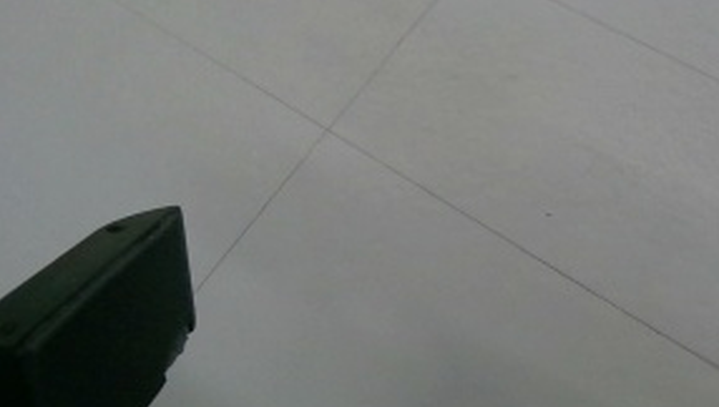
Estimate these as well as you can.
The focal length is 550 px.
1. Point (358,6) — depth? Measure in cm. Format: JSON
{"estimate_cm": 21.1}
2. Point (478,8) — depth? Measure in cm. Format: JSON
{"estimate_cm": 20.5}
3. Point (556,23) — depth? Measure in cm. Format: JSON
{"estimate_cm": 19.9}
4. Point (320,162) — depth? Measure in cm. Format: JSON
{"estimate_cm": 18.8}
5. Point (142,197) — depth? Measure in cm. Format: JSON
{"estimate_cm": 19.0}
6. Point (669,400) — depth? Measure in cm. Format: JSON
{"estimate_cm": 15.0}
